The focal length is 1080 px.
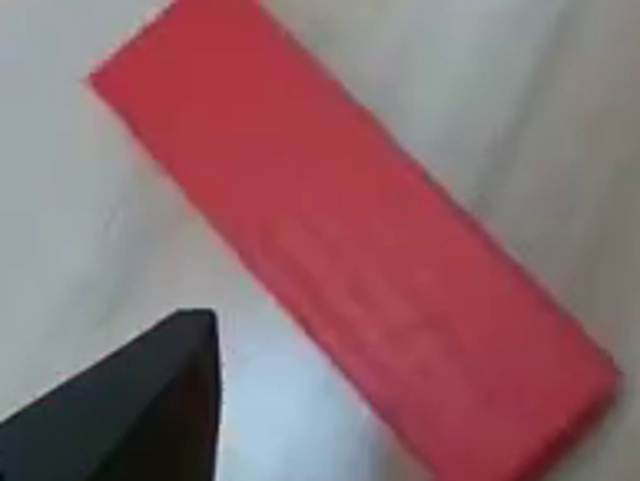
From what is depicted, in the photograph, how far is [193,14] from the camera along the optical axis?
17.2 cm

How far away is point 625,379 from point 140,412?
9.7 centimetres

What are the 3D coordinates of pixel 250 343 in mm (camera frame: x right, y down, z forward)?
(-11, 16, 171)

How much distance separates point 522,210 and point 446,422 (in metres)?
0.037

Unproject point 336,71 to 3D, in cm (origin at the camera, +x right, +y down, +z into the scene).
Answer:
(0.3, -2.8, 17.9)

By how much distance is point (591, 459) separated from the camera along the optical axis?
158 mm

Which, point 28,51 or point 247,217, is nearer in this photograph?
point 247,217

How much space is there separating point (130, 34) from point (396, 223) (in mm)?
62

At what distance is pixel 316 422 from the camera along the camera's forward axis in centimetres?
16.6

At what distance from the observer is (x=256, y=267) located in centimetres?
16.1

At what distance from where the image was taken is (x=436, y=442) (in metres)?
0.151

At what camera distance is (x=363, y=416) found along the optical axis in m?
0.165

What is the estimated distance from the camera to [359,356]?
15.5 cm

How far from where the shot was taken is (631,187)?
0.166 m

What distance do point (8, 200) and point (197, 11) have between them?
46mm

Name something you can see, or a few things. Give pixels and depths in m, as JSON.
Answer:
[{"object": "single red block", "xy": [346, 276], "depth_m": 0.158}]
